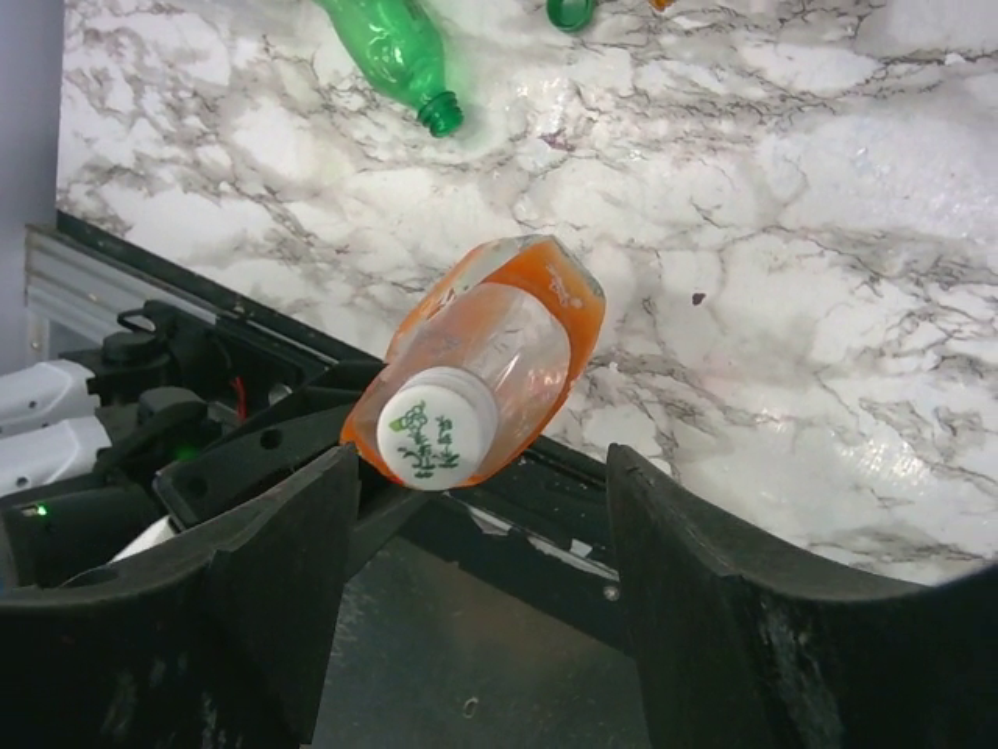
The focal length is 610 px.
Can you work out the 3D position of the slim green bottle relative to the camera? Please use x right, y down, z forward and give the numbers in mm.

(-74, -223, 405)

